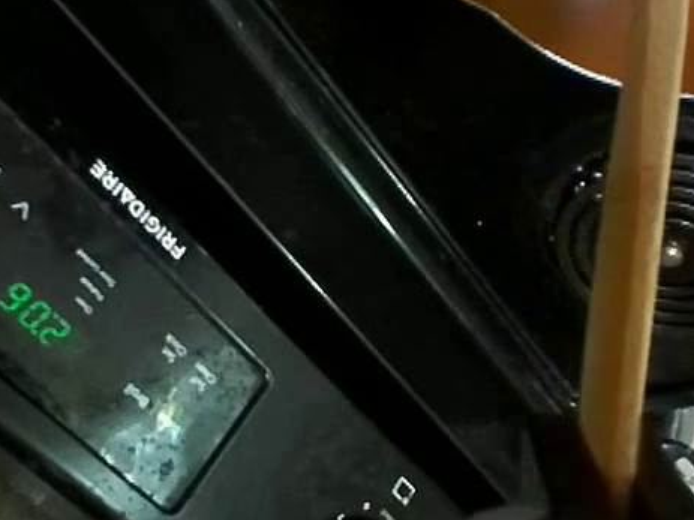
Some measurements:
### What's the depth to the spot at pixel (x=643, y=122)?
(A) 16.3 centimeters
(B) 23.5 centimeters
A

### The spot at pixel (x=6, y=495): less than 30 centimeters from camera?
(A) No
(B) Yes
A

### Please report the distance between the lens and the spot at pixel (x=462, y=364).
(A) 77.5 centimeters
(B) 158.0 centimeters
A

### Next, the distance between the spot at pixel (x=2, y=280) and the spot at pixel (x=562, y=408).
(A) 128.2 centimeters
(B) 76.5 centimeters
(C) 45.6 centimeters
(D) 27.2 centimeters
C

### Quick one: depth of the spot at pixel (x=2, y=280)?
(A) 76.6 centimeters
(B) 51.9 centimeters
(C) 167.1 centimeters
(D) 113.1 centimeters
B

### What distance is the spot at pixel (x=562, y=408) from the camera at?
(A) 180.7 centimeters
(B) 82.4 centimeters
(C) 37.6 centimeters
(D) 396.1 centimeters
B

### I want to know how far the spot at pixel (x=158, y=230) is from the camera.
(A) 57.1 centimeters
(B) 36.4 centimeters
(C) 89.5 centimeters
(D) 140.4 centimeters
A

